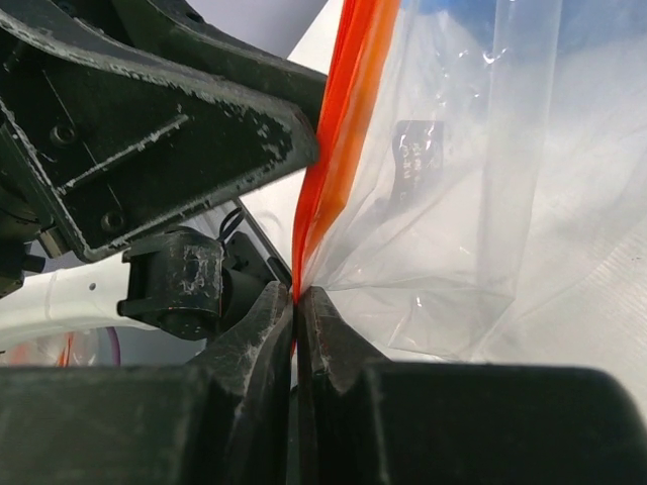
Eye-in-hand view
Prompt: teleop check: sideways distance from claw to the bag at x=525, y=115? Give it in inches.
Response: Right by 6.9in.

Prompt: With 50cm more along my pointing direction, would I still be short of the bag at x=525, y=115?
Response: No.

